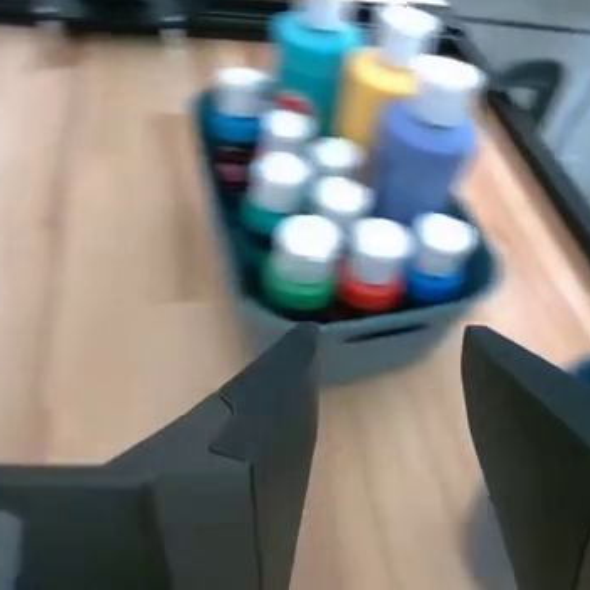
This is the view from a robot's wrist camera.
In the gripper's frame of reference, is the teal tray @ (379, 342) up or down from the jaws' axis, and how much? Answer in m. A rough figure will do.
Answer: The gripper's vertical error to the teal tray @ (379, 342), expressed in its own frame, is 0.07 m down.
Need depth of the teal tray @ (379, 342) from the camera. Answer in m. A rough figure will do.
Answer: The teal tray @ (379, 342) lies at roughly 0.28 m from the camera.
